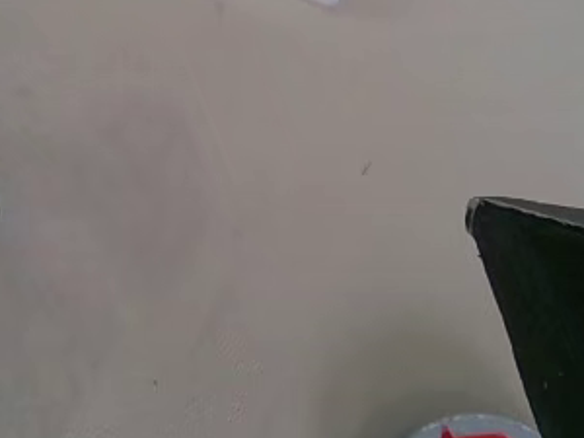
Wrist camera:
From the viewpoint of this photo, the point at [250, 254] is nineteen centimetres away.
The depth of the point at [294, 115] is twenty-two centimetres.
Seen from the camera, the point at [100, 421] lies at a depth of seventeen centimetres.
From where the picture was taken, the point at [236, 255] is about nineteen centimetres away.
